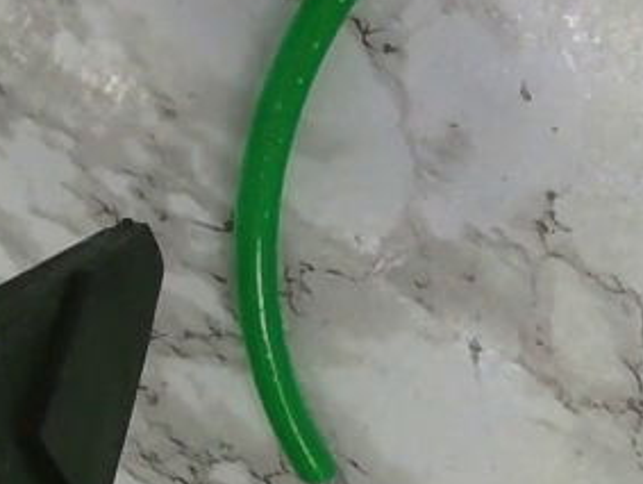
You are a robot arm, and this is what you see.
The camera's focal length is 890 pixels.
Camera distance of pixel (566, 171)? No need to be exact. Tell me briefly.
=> I'd estimate 256 mm.
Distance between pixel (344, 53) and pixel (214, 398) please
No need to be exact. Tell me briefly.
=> That's roughly 112 mm.
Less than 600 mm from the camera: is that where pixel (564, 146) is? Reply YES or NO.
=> YES
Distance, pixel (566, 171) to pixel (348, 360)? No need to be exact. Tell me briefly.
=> Just about 87 mm.
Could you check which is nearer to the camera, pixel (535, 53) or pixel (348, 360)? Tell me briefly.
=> Pixel (535, 53).
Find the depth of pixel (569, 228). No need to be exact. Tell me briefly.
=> It's roughly 263 mm from the lens.
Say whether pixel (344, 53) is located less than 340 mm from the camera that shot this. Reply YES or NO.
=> YES
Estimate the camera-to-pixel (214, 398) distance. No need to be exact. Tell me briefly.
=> Its depth is about 281 mm.
